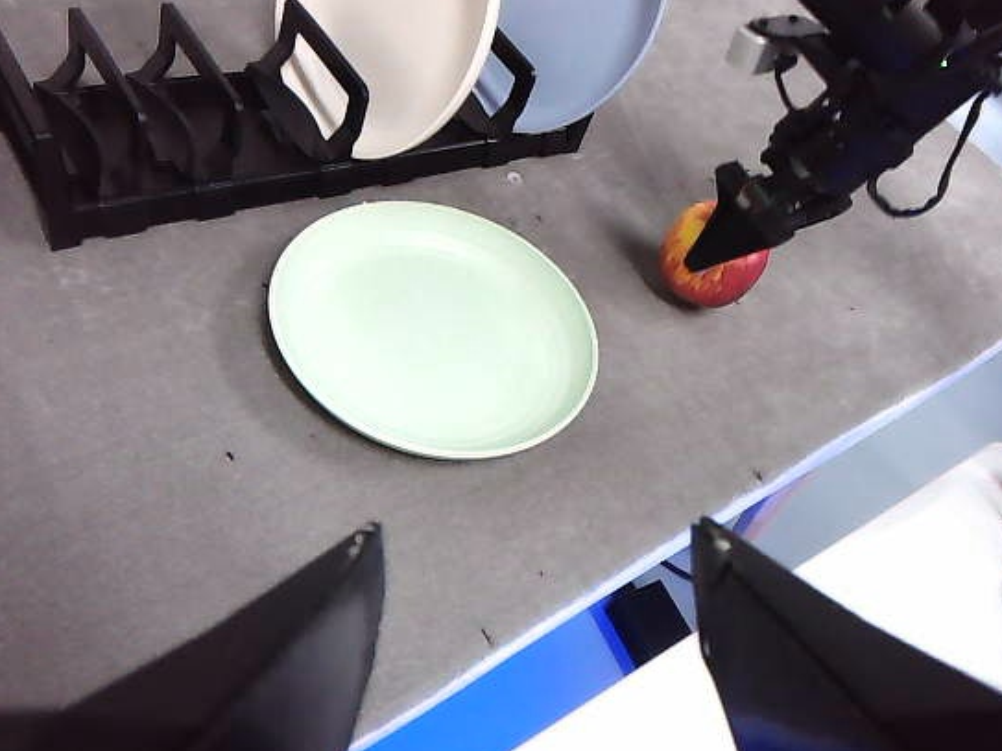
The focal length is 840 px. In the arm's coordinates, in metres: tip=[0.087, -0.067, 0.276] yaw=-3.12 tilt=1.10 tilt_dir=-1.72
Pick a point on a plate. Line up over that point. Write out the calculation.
Plate: at (425, 323)
Spot straight below the gripper: below the image
Gap right in the image ≈ 0.010 m
Gap up in the image ≈ 0.299 m
Image right, in the arm's axes = (cos(yaw), sin(yaw)) = (cos(-3.12), sin(-3.12)) = (-1.000, -0.022)
Image up, in the arm's axes = (-sin(yaw), cos(yaw)) = (0.022, -1.000)
Move = gap right · image right + gap up · image up = 0.010 · (-1.000, -0.022) + 0.299 · (0.022, -1.000) = (-0.003, -0.299) m
Target = tip + move = (0.087, -0.067) + (-0.003, -0.299) = (0.084, -0.366) m
Distance to move = √((-0.003)² + (-0.299)²) = 0.299 m
Lined up to begin with (within 0.02 m)? 0.299 ≥ 0.02, so no
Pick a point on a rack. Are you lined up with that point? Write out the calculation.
Rack: at (143, 148)
Spot straight below the gripper: below the image
Gap right in the image ≈ -0.164 m
Gap up in the image ≈ 0.344 m
Image right, in the arm's axes = (cos(yaw), sin(yaw)) = (cos(-3.12), sin(-3.12)) = (-1.000, -0.022)
Image up, in the arm's axes = (-sin(yaw), cos(yaw)) = (0.022, -1.000)
Move = gap right · image right + gap up · image up = -0.164 · (-1.000, -0.022) + 0.344 · (0.022, -1.000) = (0.172, -0.340) m
Target = tip + move = (0.087, -0.067) + (0.172, -0.340) = (0.259, -0.407) m
Distance to move = √(0.172² + (-0.340)²) = 0.381 m
Lined up (within 0.02 m)? 0.381 ≥ 0.02, so no
